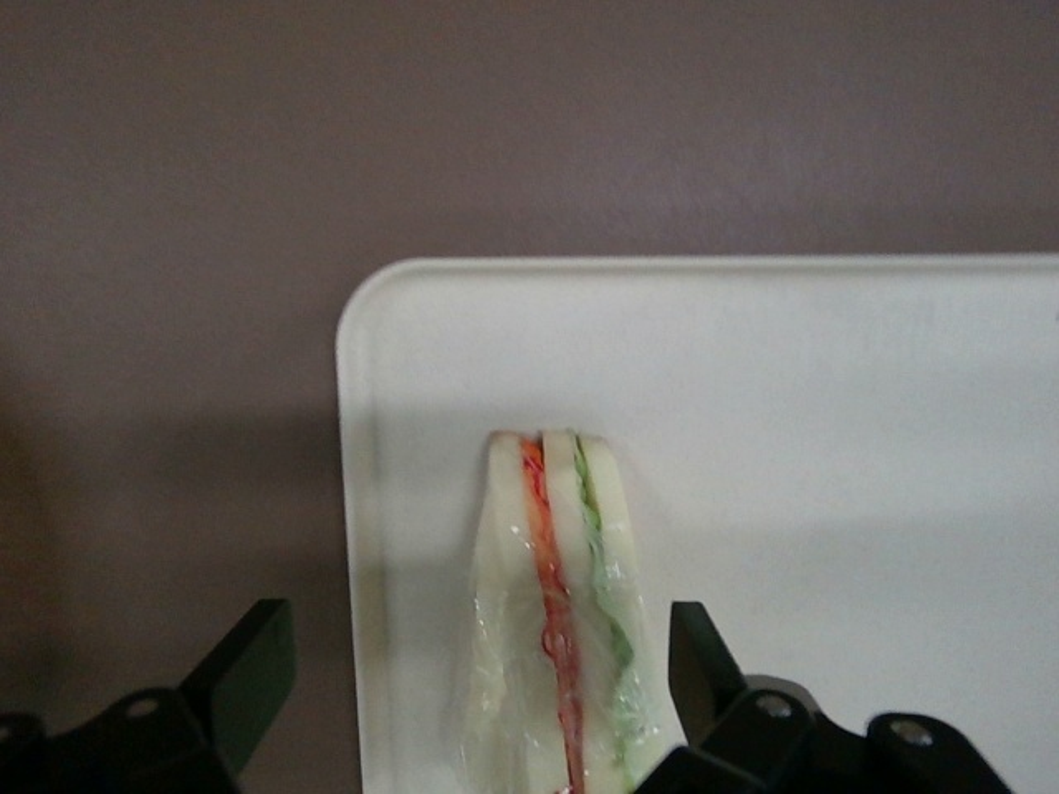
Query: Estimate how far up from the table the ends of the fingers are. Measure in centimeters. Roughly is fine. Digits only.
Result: 10
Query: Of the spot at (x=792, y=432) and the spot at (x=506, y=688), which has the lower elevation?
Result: spot at (x=792, y=432)
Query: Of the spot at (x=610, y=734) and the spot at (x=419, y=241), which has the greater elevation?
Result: spot at (x=610, y=734)
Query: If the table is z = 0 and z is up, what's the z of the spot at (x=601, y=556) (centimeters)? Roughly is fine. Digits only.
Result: 4
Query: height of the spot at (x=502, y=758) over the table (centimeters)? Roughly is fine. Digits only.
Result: 6
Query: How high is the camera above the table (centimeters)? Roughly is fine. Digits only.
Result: 26
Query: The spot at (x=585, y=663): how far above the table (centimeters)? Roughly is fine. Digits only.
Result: 6
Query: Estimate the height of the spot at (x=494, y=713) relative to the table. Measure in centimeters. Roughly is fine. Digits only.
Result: 5
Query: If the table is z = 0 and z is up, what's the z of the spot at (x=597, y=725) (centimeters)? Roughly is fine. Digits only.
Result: 7
